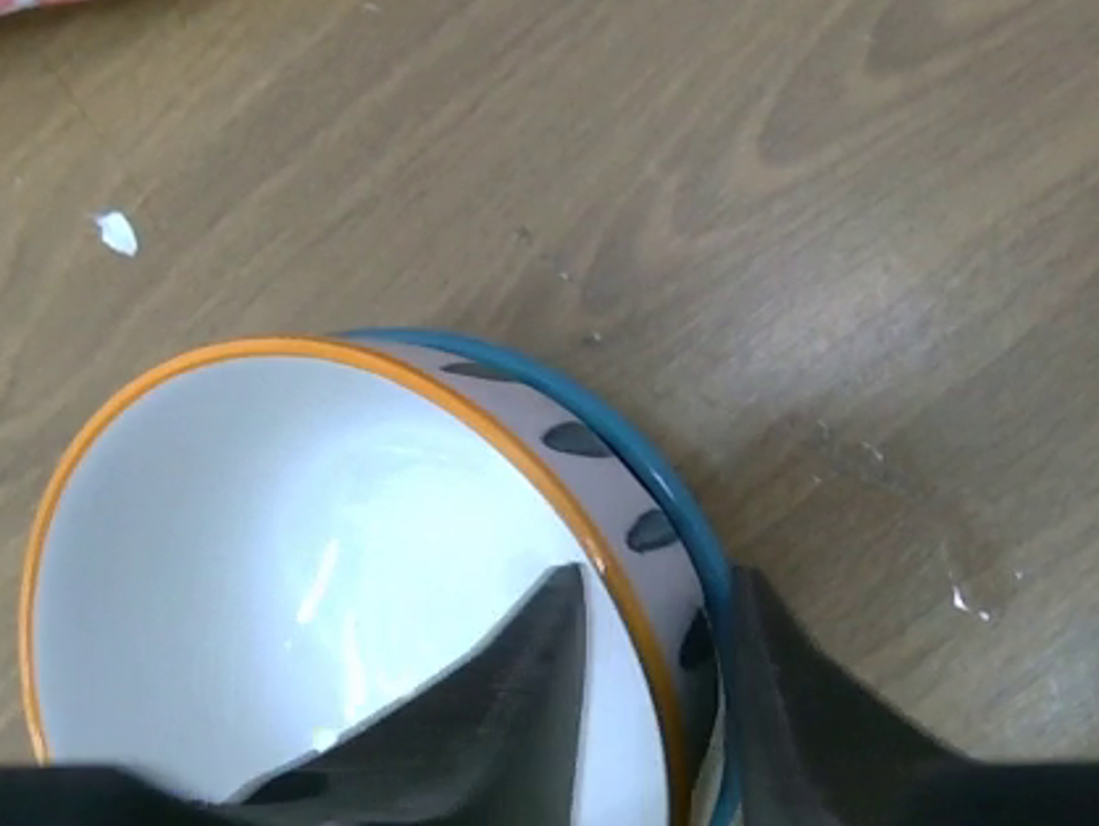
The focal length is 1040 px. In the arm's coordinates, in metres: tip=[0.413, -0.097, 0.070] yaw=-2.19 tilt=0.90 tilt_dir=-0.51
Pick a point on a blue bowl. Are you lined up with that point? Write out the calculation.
Blue bowl: at (624, 440)
Where the gripper would land if it went straight down: (656, 594)
Gap right in the picture ~ -0.006 m
Gap up in the picture ~ 0.022 m
Picture right, in the arm's axes = (cos(yaw), sin(yaw)) = (cos(-2.19), sin(-2.19)) = (-0.580, -0.814)
Picture up, in the arm's axes = (-sin(yaw), cos(yaw)) = (0.814, -0.580)
Move = gap right * picture right + gap up * picture up = -0.006 * (-0.580, -0.814) + 0.022 * (0.814, -0.580) = (0.021, -0.008) m
Target = tip + move = (0.413, -0.097) + (0.021, -0.008) = (0.434, -0.105) m
Length of the move = sqrt(0.021**2 + (-0.008)**2) = 0.022 m
Lined up (within 0.02 m)? 0.022 >= 0.02, so no
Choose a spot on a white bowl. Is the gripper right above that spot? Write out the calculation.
White bowl: at (285, 530)
Where the gripper would land if it went straight down: (656, 594)
Gap right in the picture ~ -0.070 m
Gap up in the picture ~ 0.008 m
Picture right, in the arm's axes = (cos(yaw), sin(yaw)) = (cos(-2.19), sin(-2.19)) = (-0.580, -0.814)
Picture up, in the arm's axes = (-sin(yaw), cos(yaw)) = (0.814, -0.580)
Move = gap right * picture right + gap up * picture up = -0.070 * (-0.580, -0.814) + 0.008 * (0.814, -0.580) = (0.047, 0.052) m
Target = tip + move = (0.413, -0.097) + (0.047, 0.052) = (0.460, -0.045) m
Length of the move = sqrt(0.047**2 + 0.052**2) = 0.070 m
Lined up (within 0.02 m)? 0.070 >= 0.02, so no
